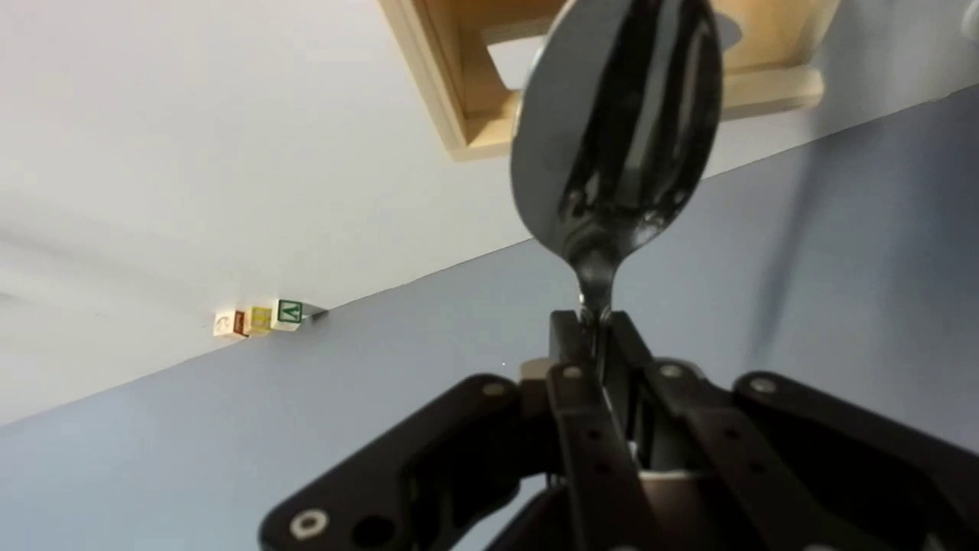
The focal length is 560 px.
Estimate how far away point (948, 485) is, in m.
0.091
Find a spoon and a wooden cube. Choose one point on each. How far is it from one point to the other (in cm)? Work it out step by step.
Spoon: at (620, 104), depth ≈ 13.7 cm
Wooden cube: at (229, 320), depth ≈ 71.0 cm
Gap in the image plane ≈ 37.7 cm
Depth gap = 71.0 - 13.7 = 57.3 cm
Distance = √(gap in the image plane² + depth gap²) = √(37.7² + 57.3²) = 68.6 cm
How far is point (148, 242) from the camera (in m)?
0.543
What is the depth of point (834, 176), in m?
0.454
